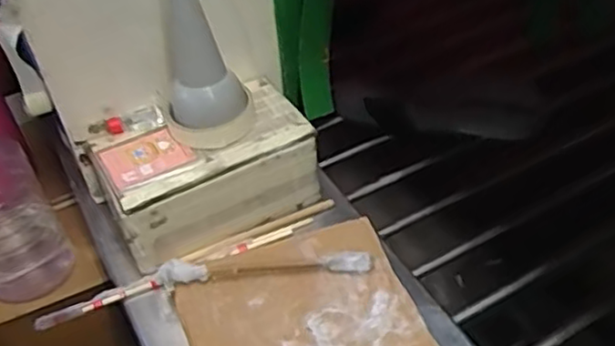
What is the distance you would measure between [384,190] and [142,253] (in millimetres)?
291

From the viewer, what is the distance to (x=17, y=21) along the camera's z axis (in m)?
0.548

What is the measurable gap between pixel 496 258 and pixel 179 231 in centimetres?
40.8

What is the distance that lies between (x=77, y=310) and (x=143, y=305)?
2.22 inches

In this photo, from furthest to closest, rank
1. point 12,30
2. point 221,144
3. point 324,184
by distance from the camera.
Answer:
point 324,184 → point 221,144 → point 12,30

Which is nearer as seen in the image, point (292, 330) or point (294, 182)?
point (292, 330)

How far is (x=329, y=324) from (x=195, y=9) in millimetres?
295

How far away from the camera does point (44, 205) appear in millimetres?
748

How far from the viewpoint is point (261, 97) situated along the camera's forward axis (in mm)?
682

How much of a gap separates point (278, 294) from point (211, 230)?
96mm

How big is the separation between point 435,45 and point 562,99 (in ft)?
0.688

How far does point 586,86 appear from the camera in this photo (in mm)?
878

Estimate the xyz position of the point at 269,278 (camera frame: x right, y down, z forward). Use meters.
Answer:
(-0.034, 0.095, 0.604)

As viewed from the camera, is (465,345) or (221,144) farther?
(221,144)

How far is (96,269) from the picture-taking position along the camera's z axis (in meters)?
0.761

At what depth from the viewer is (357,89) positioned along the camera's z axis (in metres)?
0.858

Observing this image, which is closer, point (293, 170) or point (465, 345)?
point (465, 345)

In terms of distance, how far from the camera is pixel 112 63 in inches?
24.86

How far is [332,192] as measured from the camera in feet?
2.274

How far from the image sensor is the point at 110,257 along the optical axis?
2.329 ft

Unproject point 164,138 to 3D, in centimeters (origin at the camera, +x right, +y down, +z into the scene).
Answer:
(-13.5, -3.2, 63.4)

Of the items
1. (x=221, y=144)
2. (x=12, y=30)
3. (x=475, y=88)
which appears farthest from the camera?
(x=475, y=88)

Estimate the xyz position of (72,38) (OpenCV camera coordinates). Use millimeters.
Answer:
(-213, -122, 608)
